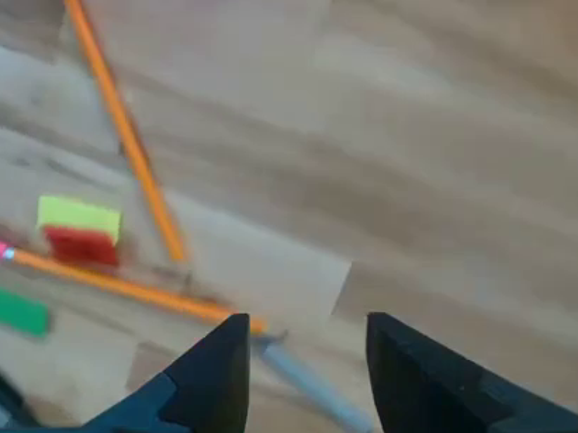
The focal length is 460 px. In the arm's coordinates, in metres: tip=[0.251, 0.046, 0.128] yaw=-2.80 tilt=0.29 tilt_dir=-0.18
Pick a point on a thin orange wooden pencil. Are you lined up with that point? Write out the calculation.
Thin orange wooden pencil: pixel (172, 239)
Spot straight below the gripper: (357, 236)
Error right in the picture ≈ -0.102 m
Error up in the picture ≈ -0.005 m
Picture right, in the arm's axes = (cos(yaw), sin(yaw)) = (cos(-2.80), sin(-2.80)) = (-0.942, -0.335)
Picture up, in the arm's axes = (-sin(yaw), cos(yaw)) = (0.335, -0.942)
Move = error right × picture right + error up × picture up = -0.102 × (-0.942, -0.335) + (-0.005) × (0.335, -0.942) = (0.094, 0.039) m
New position = tip + move = (0.251, 0.046) + (0.094, 0.039) = (0.345, 0.085) m
Distance to move = √(0.094² + 0.039²) = 0.102 m
Lined up (within 0.02 m)? 0.102 ≥ 0.02, so no
